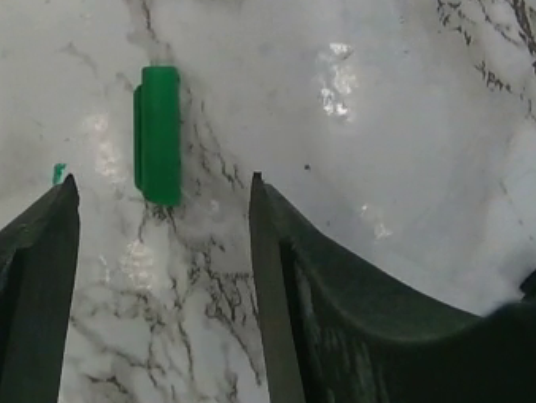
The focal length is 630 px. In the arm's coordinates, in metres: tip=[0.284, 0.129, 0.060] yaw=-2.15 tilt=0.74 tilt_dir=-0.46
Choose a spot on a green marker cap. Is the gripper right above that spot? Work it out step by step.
Green marker cap: at (157, 97)
Going straight down, the gripper lands at: (182, 161)
Offset right in the image ≈ -0.007 m
Offset up in the image ≈ 0.019 m
Image right, in the arm's axes = (cos(yaw), sin(yaw)) = (cos(-2.15), sin(-2.15)) = (-0.547, -0.837)
Image up, in the arm's axes = (-sin(yaw), cos(yaw)) = (0.837, -0.547)
Move = offset right × image right + offset up × image up = -0.007 × (-0.547, -0.837) + 0.019 × (0.837, -0.547) = (0.020, -0.005) m
New position = tip + move = (0.284, 0.129) + (0.020, -0.005) = (0.304, 0.124) m
Distance to move = √(0.020² + (-0.005)²) = 0.021 m
Lined up (within 0.02 m)? 0.021 ≥ 0.02, so no
